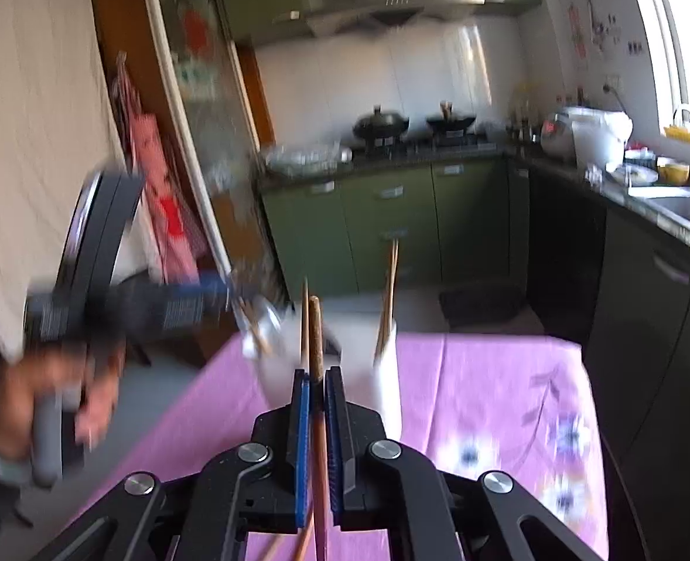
(1) From the surface at (96, 223), how far is the surface at (448, 226)? Use metres. Roughly is fine. Tell me briefly.
Solution: roughly 1.8 meters
(2) Work out whether the surface at (154, 458) or the surface at (91, 64) is the more distant one. Answer in a sentence.
Solution: The surface at (91, 64) is further away.
(3) The surface at (326, 35) to the surface at (154, 458), how far? Use metres. Roughly is fine. Tell me briefly.
Solution: Looks like 2.2 meters.
